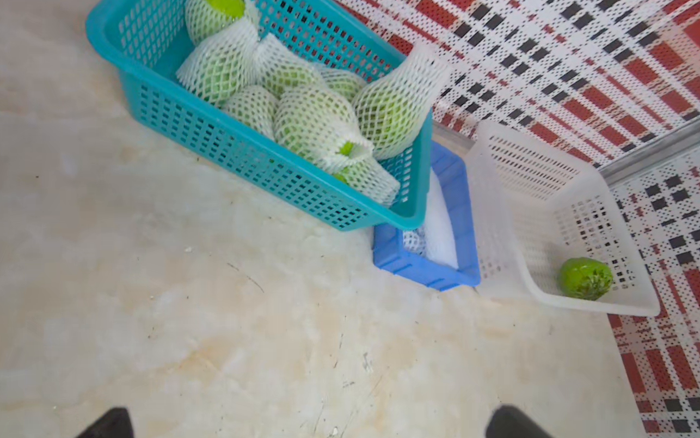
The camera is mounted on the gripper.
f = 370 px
The single bare custard apple seen at column 585, row 279 appears at a camera distance of sixty-five centimetres.
Along the camera's viewing axis, the spot at column 425, row 99 is forty-three centimetres out.
The spot at column 608, row 293 and the spot at column 380, row 180 differ in depth, and the closer of them is the spot at column 380, row 180.
The range from the camera to the spot at column 318, row 266 is forty-three centimetres.
Out of the spot at column 418, row 53 and the spot at column 111, row 20, the one further from the camera is the spot at column 418, row 53.
Along the camera's viewing axis, the spot at column 253, row 321 is thirty-six centimetres out.
The segment joining the spot at column 608, row 293 and the single bare custard apple seen at column 585, row 279 has a length of seven centimetres.
Measured point to point, the spot at column 111, row 20 and the spot at column 425, row 99 are thirty-two centimetres apart.
